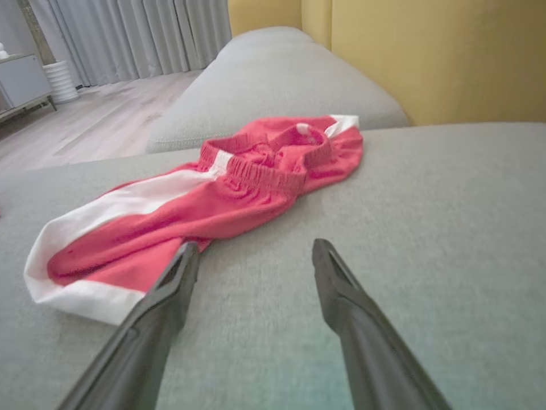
**Question:** Camera distance of the point at column 285, row 300?
**Answer:** Approximately 16.8cm.

**Question:** the point at column 496, row 53 vs the point at column 289, row 198, which is further away
**Answer:** The point at column 496, row 53.

**Question:** Is the gap between the camera and the point at column 11, row 286 smaller than 30cm?
**Answer:** Yes.

**Question:** Compared with the point at column 284, row 114, is the point at column 481, row 41 farther from the camera?
**Answer:** No.

**Question:** Where along the depth axis is the point at column 470, row 359, counting from the camera?
**Answer:** Approximately 13.6cm.

**Question:** Distance, the point at column 470, row 359 to the point at column 481, row 41?
**Answer:** Approximately 50.0cm.

